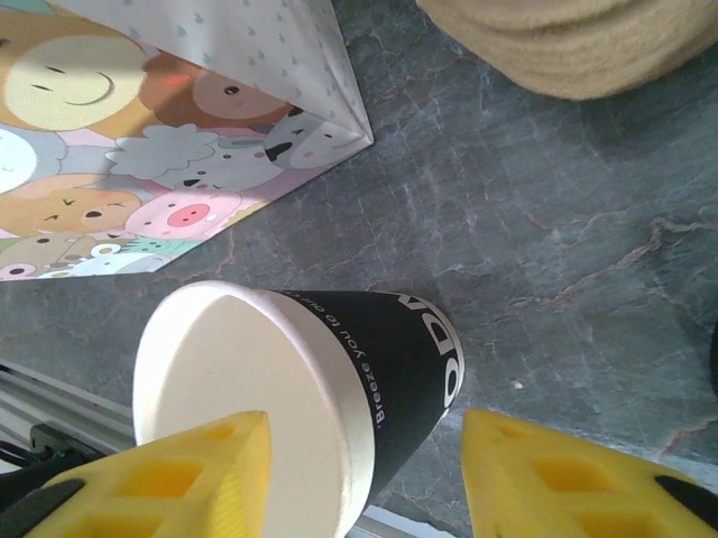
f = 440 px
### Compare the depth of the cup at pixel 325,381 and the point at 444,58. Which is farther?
It's the point at 444,58.

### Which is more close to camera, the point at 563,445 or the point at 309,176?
The point at 563,445 is the nearer one.

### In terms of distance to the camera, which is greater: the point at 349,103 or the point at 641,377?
The point at 349,103, by depth.

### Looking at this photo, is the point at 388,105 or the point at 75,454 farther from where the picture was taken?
Farther: the point at 75,454

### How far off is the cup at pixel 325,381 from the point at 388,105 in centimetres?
About 15.2 cm apart.

